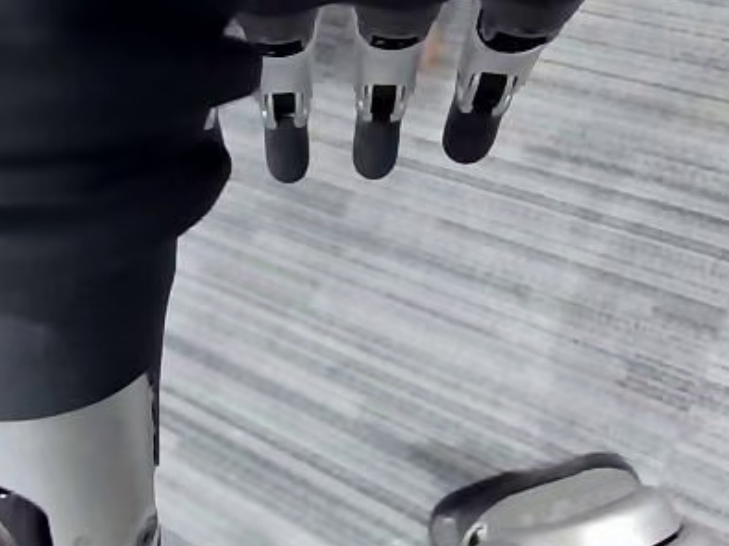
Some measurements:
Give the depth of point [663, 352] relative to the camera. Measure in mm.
567 mm
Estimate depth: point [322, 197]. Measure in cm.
64.8 cm
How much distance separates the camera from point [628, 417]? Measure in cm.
55.6 cm
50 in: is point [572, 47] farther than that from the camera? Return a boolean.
false
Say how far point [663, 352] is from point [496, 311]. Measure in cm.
15.3 cm
